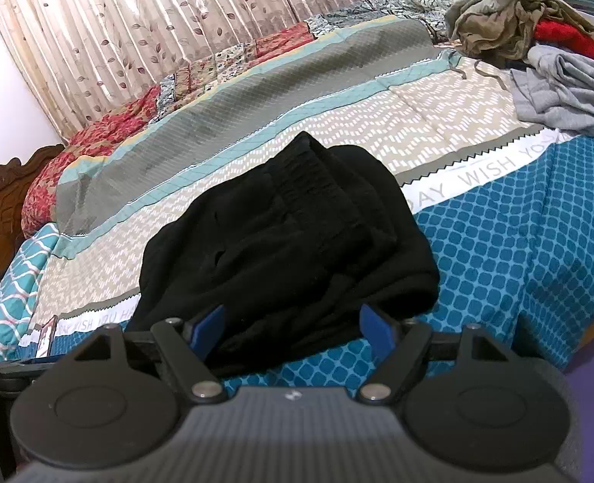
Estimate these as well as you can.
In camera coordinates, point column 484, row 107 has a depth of 28.5 cm.
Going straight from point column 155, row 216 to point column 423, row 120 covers 50.5 cm.
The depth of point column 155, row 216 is 52.4 cm.
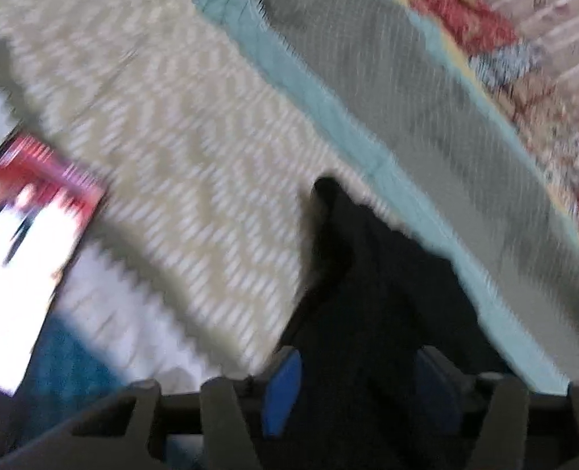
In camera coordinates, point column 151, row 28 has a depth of 33.1 cm.
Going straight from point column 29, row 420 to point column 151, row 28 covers 31.8 cm.
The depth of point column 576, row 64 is 98.1 cm.
